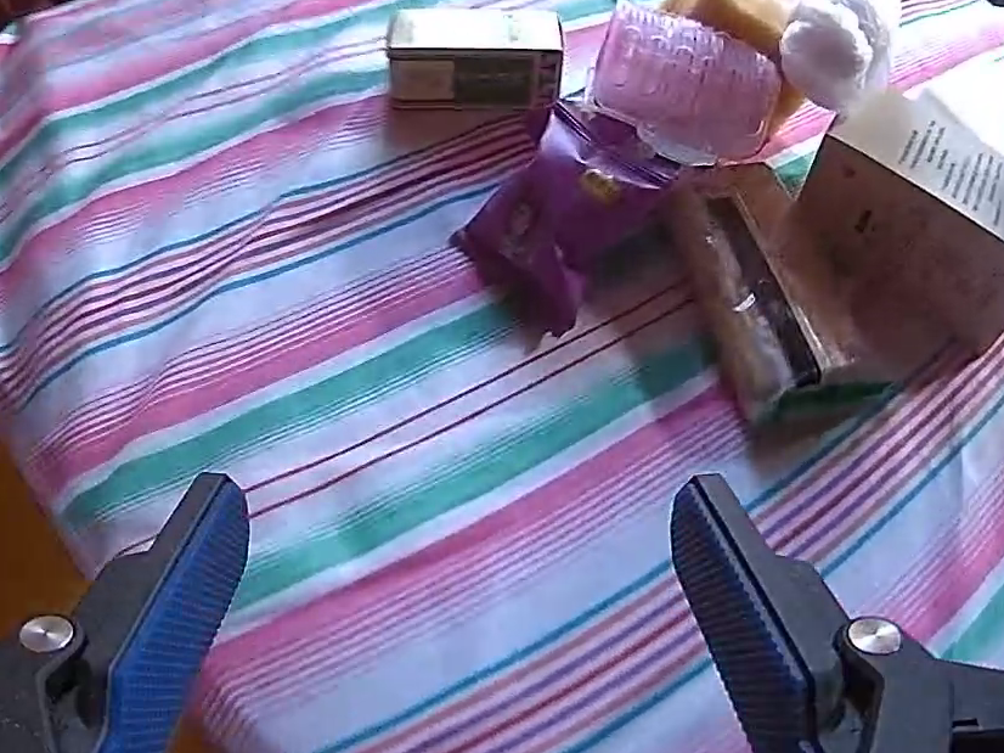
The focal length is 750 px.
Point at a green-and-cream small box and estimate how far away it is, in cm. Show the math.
Pixel: (475, 60)
Edges: (388, 58), (563, 62)
Span in pixels = sqrt((563 - 388)**2 + (62 - 58)**2) = 175 px
Actual span ~ 7.1 cm
Distance = focal length * actual span / span in pixels = 750 * 7.1 / 175 = 30.4 cm
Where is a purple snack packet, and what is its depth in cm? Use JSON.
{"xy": [560, 224], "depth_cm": 23.6}
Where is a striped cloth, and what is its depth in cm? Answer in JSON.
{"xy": [354, 406], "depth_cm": 22.7}
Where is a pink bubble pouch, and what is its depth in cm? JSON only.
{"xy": [688, 78], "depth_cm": 24.1}
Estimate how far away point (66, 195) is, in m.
0.279
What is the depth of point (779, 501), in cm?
20.5
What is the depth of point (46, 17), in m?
0.370
